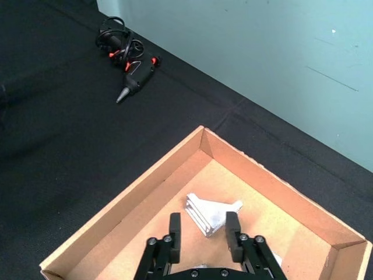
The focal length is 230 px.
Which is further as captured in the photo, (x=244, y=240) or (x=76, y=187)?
(x=76, y=187)

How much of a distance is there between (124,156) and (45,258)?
12.7 cm

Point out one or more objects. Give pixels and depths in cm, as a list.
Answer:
- angle iron [211, 215]: 21.0 cm

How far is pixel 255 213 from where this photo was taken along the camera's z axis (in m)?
0.253

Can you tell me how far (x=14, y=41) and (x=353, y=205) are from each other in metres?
0.565

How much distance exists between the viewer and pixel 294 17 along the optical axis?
0.499 m

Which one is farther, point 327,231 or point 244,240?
point 327,231

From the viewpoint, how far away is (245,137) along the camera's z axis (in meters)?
0.320

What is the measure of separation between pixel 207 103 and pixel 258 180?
146 millimetres

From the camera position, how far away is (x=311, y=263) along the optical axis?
0.228 metres

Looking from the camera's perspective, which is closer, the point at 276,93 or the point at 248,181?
the point at 248,181

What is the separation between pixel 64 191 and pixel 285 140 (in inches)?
11.31

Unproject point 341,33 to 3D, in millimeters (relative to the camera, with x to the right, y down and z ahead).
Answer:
(314, -217, 460)

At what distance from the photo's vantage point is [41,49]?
383 millimetres

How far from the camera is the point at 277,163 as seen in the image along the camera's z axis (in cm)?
30.0

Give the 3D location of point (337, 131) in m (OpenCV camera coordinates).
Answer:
(0.388, -0.023, 0.584)

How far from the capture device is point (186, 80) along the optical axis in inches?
14.91

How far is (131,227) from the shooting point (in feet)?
0.750
